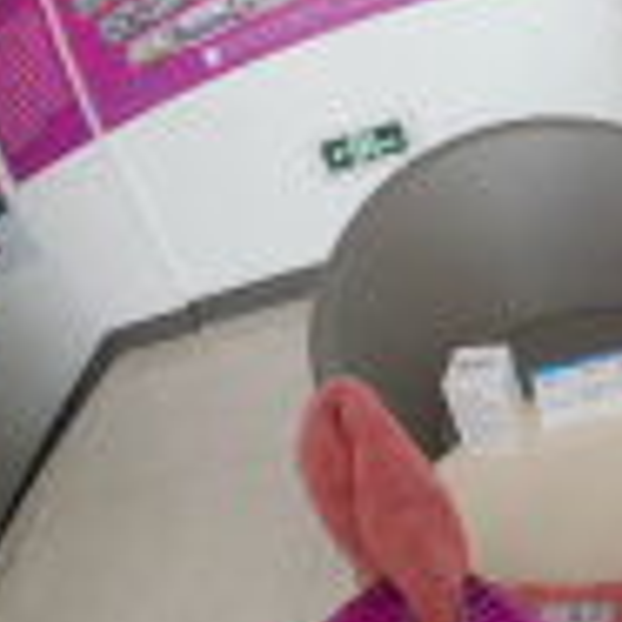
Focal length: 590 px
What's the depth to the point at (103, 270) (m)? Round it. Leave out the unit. 2.84
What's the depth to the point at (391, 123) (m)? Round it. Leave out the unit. 2.15
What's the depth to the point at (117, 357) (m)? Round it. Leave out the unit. 3.08
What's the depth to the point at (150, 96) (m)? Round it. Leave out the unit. 2.29
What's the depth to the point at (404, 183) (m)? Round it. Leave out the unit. 1.03
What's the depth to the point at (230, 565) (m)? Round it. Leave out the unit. 1.49
